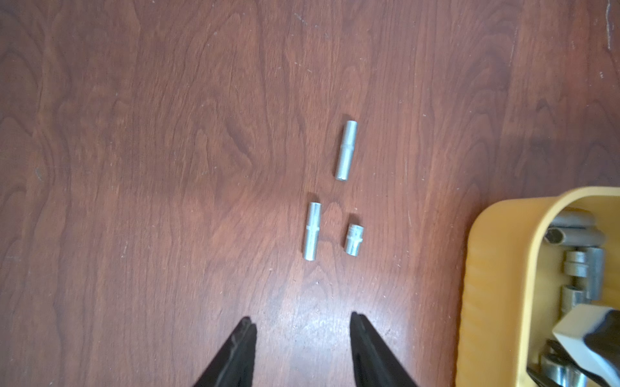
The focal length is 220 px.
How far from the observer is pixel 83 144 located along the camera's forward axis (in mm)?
173

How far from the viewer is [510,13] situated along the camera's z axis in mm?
211

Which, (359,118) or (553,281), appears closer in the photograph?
(359,118)

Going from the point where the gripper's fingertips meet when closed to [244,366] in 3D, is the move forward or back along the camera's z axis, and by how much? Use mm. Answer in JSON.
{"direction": "back", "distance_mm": 20}

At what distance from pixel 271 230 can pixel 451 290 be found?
183 mm

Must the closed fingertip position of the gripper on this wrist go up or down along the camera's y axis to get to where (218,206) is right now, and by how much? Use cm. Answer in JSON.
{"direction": "up", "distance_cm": 4.1}

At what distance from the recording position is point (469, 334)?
0.19m

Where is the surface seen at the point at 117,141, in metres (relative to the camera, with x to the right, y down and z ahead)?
(-0.154, -0.041, 0.175)

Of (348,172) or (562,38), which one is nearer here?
(348,172)

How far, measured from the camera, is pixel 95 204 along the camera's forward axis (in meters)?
0.17

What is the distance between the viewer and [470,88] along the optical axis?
8.20 inches

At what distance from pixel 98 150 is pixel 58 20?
9.7cm

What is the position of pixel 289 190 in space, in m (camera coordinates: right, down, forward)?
(-0.015, -0.004, 0.192)

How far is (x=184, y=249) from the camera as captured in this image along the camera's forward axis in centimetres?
18.4

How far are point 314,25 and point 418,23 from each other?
98 mm

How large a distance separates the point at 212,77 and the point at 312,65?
8.6 centimetres

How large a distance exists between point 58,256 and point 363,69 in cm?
29.4

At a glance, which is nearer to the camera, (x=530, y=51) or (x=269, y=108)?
(x=269, y=108)

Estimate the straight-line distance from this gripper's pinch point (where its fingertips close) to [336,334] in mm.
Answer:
130

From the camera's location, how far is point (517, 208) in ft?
0.56

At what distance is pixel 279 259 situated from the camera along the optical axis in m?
0.19

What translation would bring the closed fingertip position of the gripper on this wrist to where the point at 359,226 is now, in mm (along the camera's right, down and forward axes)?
(46, -25, 92)

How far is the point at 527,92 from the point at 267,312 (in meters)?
0.32

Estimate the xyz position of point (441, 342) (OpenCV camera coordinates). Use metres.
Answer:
(0.132, 0.136, 0.213)

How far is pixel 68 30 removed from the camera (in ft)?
0.56
